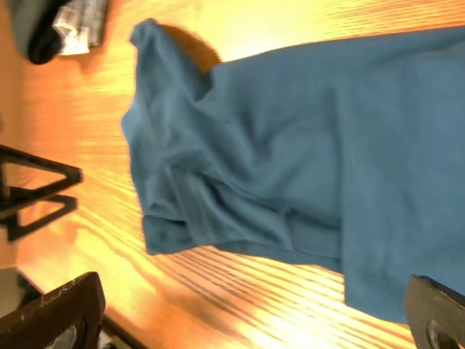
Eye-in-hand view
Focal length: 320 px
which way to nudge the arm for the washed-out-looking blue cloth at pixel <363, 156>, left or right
right
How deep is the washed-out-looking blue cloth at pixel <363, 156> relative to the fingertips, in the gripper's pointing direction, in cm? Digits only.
16.1
